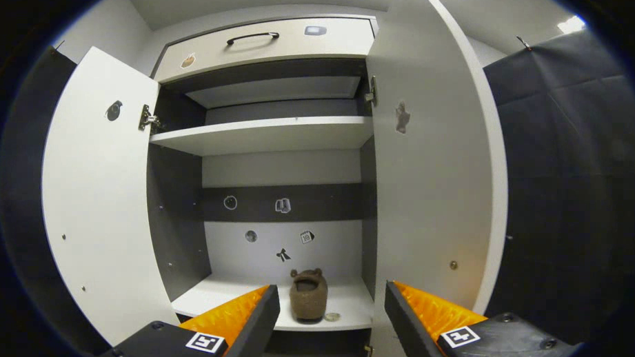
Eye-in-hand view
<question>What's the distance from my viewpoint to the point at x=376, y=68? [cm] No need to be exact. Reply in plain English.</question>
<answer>The point at x=376, y=68 sits about 33 cm away.</answer>
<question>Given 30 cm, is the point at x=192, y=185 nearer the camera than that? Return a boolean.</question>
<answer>False</answer>
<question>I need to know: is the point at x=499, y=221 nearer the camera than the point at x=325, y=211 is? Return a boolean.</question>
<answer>True</answer>
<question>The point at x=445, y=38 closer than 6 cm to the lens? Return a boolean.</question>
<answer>False</answer>
